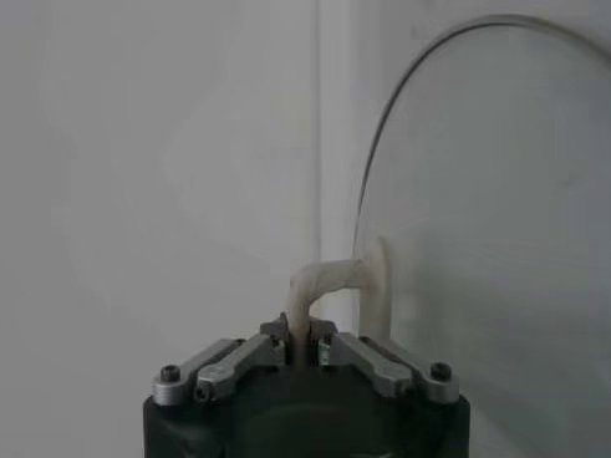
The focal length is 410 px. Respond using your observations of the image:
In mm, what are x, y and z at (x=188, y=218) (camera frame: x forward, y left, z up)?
(484, 141, 13)

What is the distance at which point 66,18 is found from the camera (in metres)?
0.44

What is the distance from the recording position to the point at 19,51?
0.43 metres

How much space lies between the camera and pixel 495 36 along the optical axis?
6.95 inches

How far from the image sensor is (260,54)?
496 mm

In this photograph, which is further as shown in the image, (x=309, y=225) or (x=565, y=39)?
(x=309, y=225)

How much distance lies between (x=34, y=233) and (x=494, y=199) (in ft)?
1.52

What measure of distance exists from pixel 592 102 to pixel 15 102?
515 millimetres

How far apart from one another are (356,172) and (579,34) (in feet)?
0.78

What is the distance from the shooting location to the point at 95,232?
1.485 feet

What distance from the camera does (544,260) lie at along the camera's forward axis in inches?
5.87

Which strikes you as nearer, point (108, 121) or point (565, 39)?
point (565, 39)

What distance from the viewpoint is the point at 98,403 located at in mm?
467

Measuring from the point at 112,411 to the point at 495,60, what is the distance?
1.701ft

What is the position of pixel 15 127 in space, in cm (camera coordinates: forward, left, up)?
(42.6, 32.2, 11.3)

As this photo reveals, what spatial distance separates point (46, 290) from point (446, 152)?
0.45 metres

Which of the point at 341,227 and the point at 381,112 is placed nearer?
the point at 381,112

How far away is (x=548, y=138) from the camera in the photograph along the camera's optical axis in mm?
147

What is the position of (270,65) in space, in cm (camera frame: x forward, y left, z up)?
(49.9, 4.4, 20.0)

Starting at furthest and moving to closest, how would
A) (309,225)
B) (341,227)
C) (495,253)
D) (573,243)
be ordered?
(309,225) → (341,227) → (495,253) → (573,243)

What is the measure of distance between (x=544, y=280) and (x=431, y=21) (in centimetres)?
15.8

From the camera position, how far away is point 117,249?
461 millimetres

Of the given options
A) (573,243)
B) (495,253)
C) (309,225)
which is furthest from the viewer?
(309,225)
